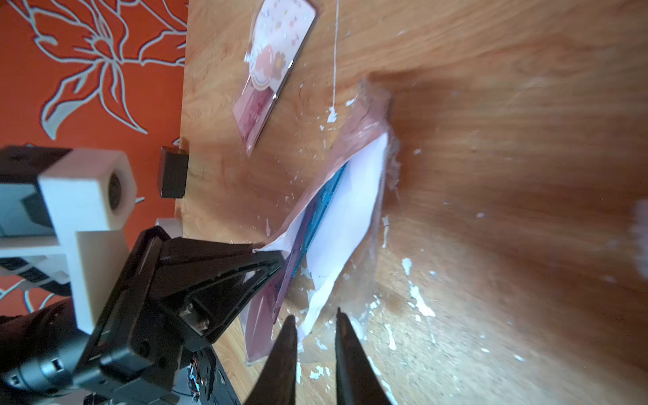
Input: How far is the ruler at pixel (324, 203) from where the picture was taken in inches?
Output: 6
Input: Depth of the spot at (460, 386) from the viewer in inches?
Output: 5
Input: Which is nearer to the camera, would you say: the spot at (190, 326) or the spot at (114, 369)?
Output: spot at (114, 369)
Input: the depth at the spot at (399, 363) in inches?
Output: 6
